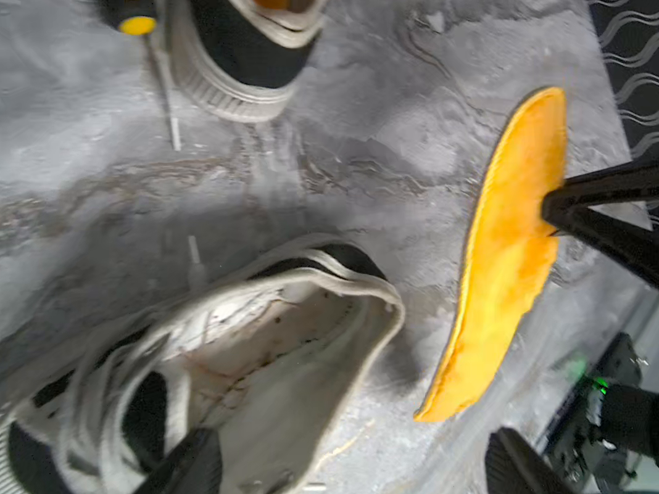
**Question:** How far are the fingers' ends from the shoe near (248, 361)?
a) 4.4 cm
b) 8.5 cm
c) 16.5 cm
**Answer:** c

**Question:** How far left/right must the TCP travel to sit in line with the orange fleecy insole near (511, 245)?
a) 8.8 cm right
b) 8.8 cm left
**Answer:** a

**Question:** How far does the hand have to reach forward to get level with the orange fleecy insole near (511, 245)?
a) 22.8 cm
b) 14.1 cm
c) 36.9 cm
d) 59.8 cm
**Answer:** b

